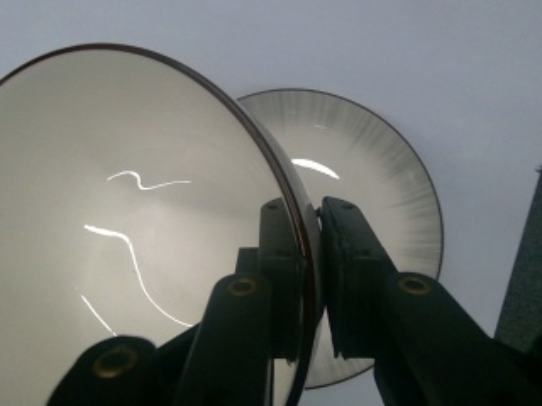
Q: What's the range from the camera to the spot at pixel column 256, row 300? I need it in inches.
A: Roughly 2.6 inches.
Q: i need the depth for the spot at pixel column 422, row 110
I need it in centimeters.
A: I'd estimate 26.0 centimeters.
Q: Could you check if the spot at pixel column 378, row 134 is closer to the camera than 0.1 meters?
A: no
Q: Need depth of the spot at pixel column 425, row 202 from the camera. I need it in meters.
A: 0.230 meters.
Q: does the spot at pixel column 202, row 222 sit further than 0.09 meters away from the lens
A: yes
